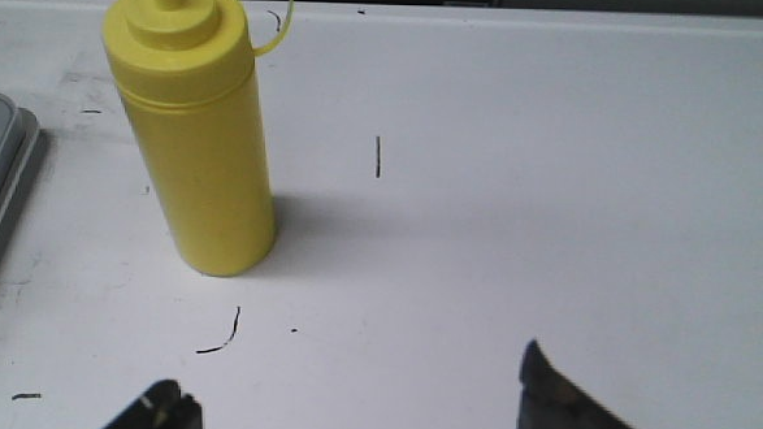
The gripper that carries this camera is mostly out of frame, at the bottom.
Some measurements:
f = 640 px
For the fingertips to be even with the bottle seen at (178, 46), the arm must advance 17.2 centimetres.
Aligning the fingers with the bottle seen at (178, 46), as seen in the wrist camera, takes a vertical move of 5.5 centimetres up.
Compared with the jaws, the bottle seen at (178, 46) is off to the left.
